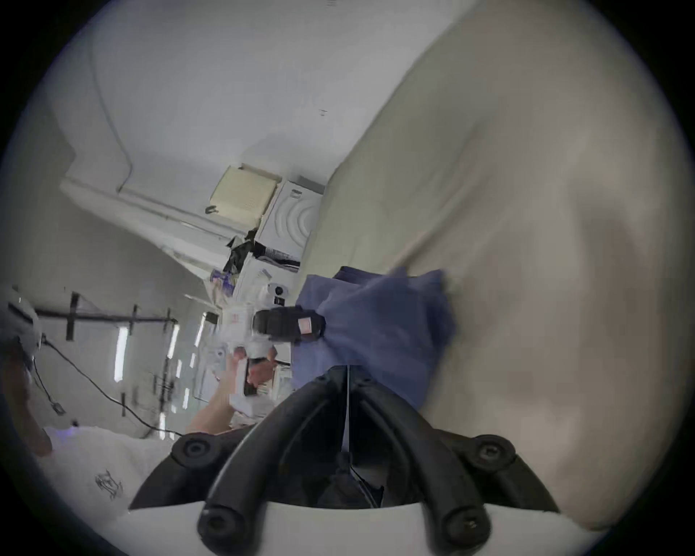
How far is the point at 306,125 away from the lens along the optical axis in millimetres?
1027

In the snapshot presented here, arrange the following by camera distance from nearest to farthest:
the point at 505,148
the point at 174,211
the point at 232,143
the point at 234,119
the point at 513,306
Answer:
the point at 513,306 → the point at 505,148 → the point at 234,119 → the point at 232,143 → the point at 174,211

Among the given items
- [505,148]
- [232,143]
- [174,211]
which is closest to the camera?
[505,148]

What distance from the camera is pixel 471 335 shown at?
5.12 inches

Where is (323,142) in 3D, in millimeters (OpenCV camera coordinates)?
(-153, -876, 1141)

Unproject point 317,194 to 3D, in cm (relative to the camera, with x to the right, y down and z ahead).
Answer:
(-22.4, -63.4, 147.3)

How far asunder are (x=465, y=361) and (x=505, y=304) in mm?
50

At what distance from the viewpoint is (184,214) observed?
1.76 meters

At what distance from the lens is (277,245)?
49.83 inches

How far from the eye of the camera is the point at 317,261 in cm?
73.7

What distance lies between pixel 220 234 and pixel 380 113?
1947 millimetres

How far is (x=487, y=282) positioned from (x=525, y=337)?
0.05 m

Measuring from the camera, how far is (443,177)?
21.0cm

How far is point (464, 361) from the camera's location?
12.8cm

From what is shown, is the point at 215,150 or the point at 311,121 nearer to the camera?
the point at 311,121

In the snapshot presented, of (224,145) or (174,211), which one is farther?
(174,211)

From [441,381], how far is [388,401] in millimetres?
97

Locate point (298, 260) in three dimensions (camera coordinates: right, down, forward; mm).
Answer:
(-326, -118, 1331)

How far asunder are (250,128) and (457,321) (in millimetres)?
1601

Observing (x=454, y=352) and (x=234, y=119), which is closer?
(x=454, y=352)

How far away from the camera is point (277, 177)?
1.55 m

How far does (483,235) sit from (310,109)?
1247mm

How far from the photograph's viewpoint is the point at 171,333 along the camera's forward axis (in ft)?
12.87
